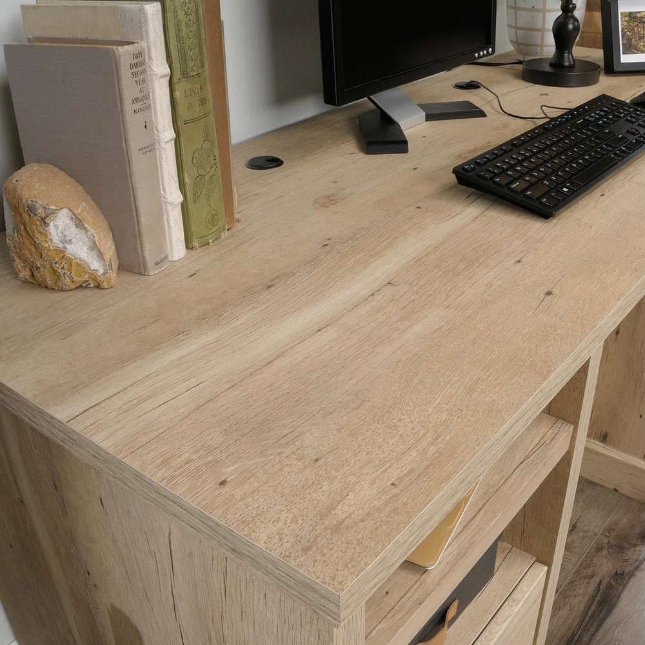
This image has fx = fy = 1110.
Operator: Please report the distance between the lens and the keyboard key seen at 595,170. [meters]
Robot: 1.770 meters
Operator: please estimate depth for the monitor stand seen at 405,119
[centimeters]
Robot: 204.8 centimeters
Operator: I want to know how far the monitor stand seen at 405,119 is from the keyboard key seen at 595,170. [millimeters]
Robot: 419 millimeters
